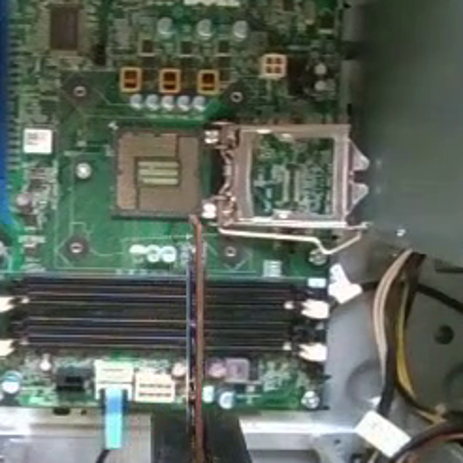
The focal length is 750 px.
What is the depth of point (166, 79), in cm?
35.2
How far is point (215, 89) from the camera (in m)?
0.354
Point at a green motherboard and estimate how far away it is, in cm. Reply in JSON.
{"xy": [14, 200], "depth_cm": 36.1}
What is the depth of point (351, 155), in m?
0.338
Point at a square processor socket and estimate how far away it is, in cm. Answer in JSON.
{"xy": [155, 159], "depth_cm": 36.0}
